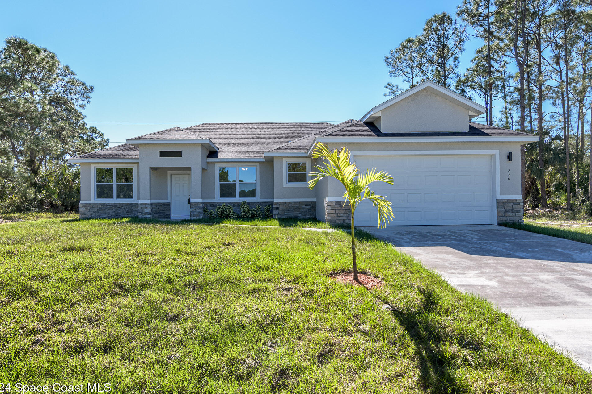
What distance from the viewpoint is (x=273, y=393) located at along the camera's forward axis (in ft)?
8.13

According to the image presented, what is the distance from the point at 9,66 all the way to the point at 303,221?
18260mm

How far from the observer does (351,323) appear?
346 cm

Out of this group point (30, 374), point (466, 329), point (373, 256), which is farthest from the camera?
point (373, 256)

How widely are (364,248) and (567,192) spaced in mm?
17726

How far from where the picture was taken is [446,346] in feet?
9.72

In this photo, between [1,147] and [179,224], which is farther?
[1,147]

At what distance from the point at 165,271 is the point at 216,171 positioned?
35.3 ft

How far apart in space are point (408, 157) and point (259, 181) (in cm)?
740

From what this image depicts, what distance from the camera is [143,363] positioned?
2813 mm

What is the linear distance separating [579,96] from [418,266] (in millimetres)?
20354

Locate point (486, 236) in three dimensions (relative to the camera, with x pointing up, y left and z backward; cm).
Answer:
(-110, -526, -865)

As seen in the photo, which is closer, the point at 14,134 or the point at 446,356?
the point at 446,356

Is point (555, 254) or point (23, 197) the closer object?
point (555, 254)

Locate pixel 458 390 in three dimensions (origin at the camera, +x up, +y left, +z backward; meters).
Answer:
(-1.52, -1.27, -2.47)

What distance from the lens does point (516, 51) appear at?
18165 millimetres

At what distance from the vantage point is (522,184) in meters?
18.8

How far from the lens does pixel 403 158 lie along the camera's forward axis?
35.6 feet

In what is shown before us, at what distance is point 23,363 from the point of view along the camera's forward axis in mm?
2852

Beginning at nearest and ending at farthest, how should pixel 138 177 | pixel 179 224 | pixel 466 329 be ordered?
pixel 466 329
pixel 179 224
pixel 138 177

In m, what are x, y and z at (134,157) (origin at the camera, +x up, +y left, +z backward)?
(1.99, 8.00, -15.54)

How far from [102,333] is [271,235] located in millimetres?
5457

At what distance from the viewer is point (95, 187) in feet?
51.7
